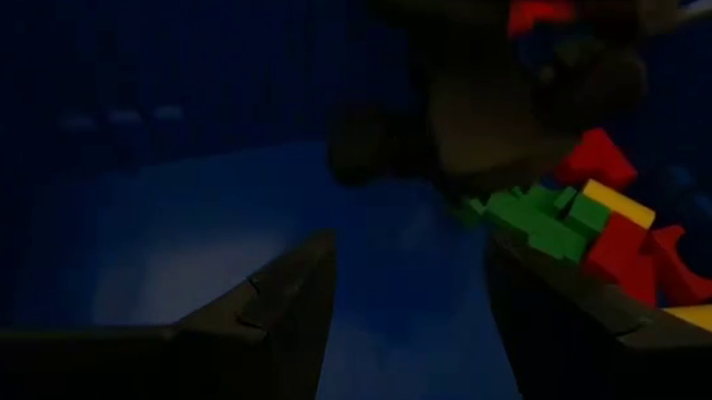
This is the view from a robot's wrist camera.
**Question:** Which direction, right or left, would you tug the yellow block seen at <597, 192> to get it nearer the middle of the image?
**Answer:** Left

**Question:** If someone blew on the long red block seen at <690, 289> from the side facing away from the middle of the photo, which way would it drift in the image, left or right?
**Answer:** Left

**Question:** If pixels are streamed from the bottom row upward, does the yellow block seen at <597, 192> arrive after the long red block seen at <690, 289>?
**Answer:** Yes

